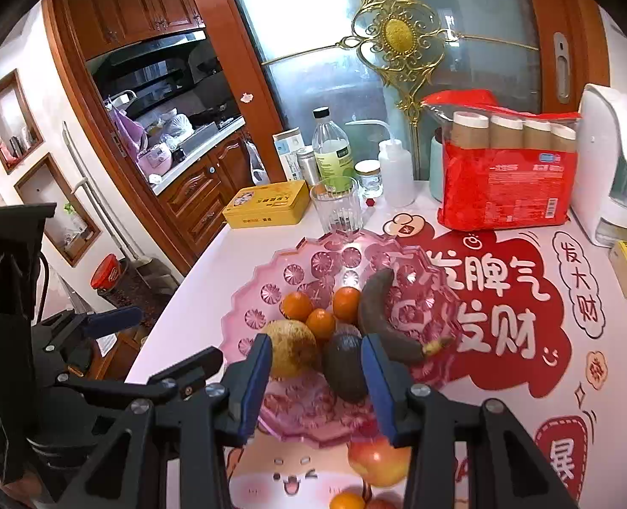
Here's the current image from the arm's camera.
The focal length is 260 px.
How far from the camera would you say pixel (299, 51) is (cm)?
44.0 cm, roughly.

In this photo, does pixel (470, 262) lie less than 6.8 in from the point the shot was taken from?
no

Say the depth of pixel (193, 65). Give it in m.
Its depth is about 1.596 m.

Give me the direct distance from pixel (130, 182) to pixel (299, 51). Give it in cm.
It's about 91.3 cm.

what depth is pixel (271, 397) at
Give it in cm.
24.6 cm or so.

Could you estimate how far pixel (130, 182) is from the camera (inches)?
Approximately 35.9 in.

